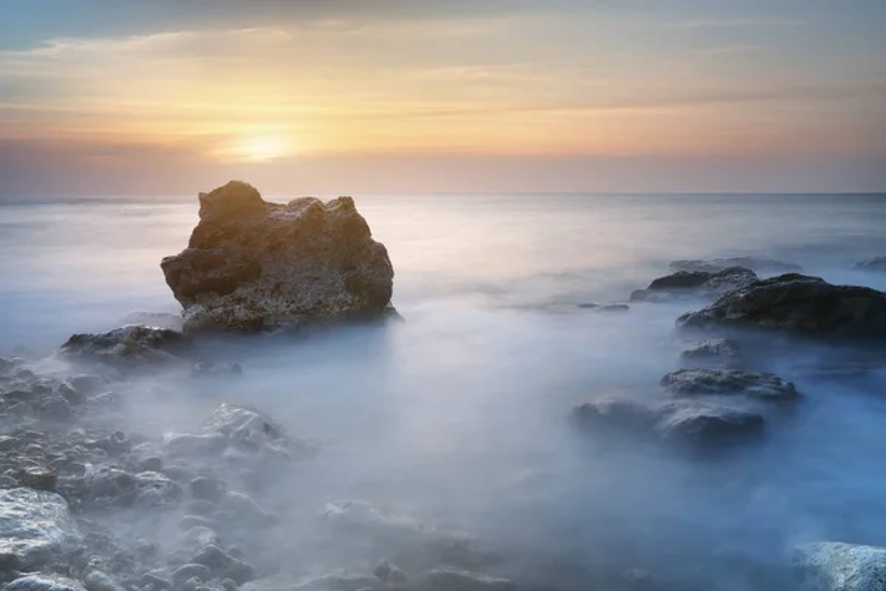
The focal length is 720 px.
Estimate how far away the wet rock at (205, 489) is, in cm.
607.8
